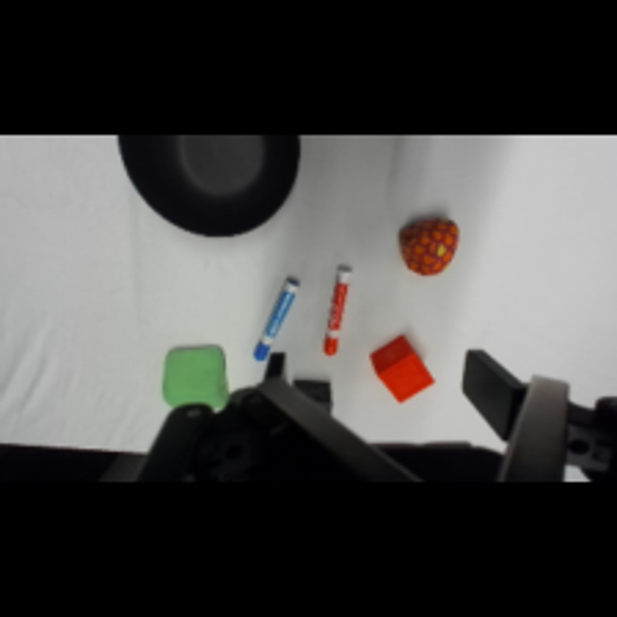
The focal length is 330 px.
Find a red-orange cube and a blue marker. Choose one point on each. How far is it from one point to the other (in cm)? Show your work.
Red-orange cube: at (400, 367), depth: about 43.3 cm
Blue marker: at (276, 318), depth: about 43.8 cm
Offset across the image: about 17.4 cm
Depth offset = 43.8 - 43.3 = 0.5 cm
Distance = sqrt(offset across the image^2 + depth offset^2) = sqrt(17.4^2 + 0.5^2) = 17.4 cm
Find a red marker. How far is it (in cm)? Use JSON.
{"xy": [337, 309], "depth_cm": 43.4}
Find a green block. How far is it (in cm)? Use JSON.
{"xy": [194, 375], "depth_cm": 45.3}
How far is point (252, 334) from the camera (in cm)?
46.2
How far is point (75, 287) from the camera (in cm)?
43.4
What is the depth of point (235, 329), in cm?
45.9
